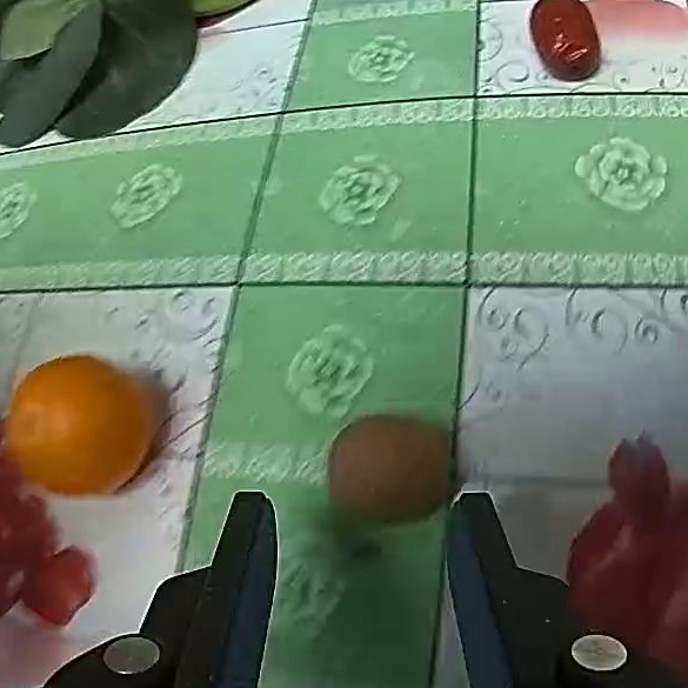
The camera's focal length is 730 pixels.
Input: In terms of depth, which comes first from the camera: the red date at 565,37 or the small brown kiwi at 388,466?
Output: the small brown kiwi
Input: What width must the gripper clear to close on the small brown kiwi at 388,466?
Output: 0.024 m
